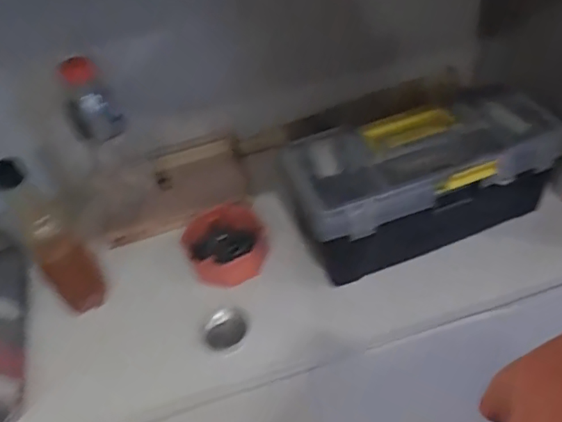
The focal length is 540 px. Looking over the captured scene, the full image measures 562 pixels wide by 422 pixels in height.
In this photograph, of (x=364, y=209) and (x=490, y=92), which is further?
(x=490, y=92)

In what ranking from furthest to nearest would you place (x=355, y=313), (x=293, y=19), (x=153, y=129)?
(x=153, y=129)
(x=293, y=19)
(x=355, y=313)

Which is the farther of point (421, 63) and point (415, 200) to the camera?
point (421, 63)

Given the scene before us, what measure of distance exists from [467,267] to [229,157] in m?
0.388

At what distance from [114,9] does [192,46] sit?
4.57 inches

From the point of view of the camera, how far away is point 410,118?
0.645 meters

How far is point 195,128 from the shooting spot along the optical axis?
0.875m

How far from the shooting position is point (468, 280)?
0.621 metres

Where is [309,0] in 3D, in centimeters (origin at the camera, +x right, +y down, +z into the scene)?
(3.9, -28.9, 73.9)

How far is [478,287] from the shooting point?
61.6 cm

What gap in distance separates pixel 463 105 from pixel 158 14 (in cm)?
42.4

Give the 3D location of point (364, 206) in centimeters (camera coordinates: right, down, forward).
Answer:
(8.7, -0.5, 55.8)

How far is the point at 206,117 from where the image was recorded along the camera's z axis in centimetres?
87.0

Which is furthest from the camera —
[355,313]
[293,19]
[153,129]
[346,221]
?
[153,129]

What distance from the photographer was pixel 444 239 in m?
0.647

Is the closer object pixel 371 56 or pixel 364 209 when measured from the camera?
pixel 364 209

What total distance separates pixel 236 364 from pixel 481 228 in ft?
1.100

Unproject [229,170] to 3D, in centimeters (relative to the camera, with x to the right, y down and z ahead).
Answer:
(-7.7, -6.1, 82.6)

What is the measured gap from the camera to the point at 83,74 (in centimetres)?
69.0

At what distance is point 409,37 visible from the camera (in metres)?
0.834

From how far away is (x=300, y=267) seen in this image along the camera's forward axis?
0.663m

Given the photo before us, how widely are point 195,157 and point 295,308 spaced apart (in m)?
0.299

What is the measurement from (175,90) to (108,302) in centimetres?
33.2
